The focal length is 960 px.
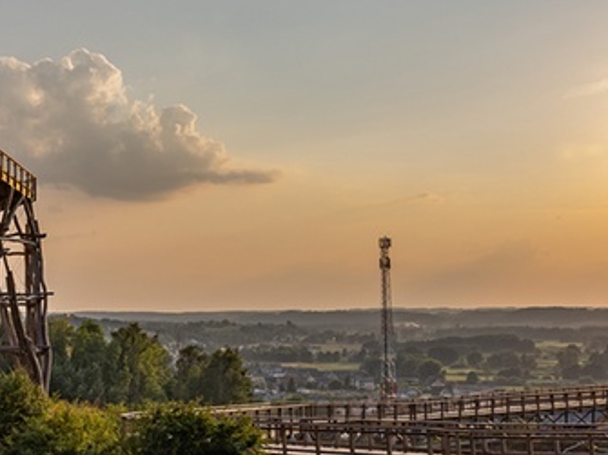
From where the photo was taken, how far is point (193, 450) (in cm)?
2152

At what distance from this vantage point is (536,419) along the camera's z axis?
46.9m

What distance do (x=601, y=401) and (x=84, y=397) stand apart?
31960mm

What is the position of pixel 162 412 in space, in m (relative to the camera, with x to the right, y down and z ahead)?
(-3.28, 4.25, 22.05)

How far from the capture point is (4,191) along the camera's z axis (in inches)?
1430

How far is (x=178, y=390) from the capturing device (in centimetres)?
7552

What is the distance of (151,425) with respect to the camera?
869 inches

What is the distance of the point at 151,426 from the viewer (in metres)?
22.0

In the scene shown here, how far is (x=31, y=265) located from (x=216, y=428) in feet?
64.5

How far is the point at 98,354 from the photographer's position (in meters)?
70.3

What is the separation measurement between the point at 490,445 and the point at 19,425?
1487 centimetres

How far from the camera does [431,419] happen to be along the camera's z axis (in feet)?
127

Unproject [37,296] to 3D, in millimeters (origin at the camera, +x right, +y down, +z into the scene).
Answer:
(-10598, 2779, 37193)

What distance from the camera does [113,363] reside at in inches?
2730

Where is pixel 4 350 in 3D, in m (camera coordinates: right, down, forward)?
(-10.81, 4.50, 33.72)
